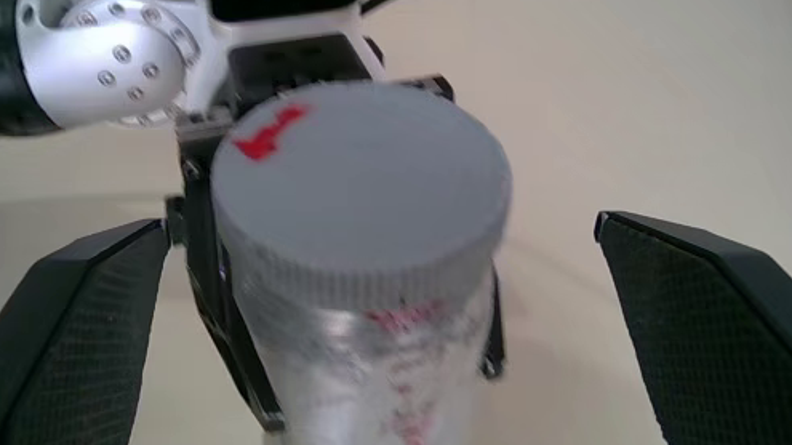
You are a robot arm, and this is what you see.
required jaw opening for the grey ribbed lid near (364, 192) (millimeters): 46
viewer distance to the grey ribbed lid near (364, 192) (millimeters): 97
